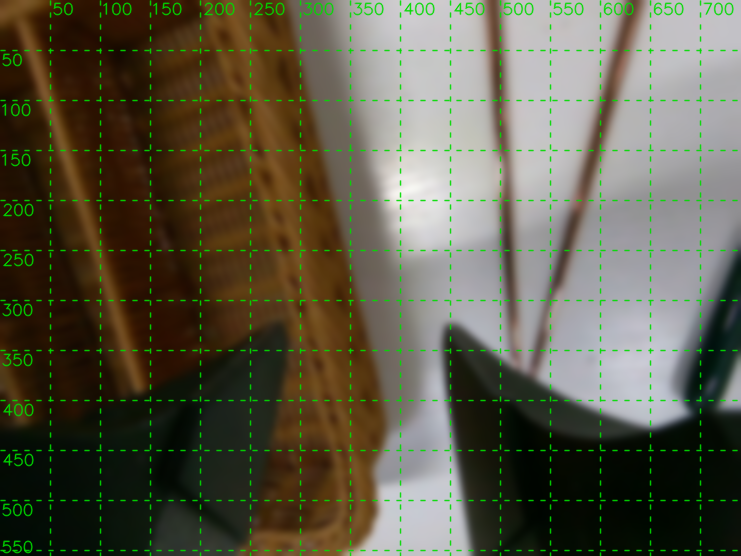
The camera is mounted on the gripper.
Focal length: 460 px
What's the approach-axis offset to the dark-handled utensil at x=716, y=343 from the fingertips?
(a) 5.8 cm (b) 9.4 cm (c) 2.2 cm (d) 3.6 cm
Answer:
(c)
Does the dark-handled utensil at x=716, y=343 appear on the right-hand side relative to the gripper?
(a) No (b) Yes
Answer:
(b)
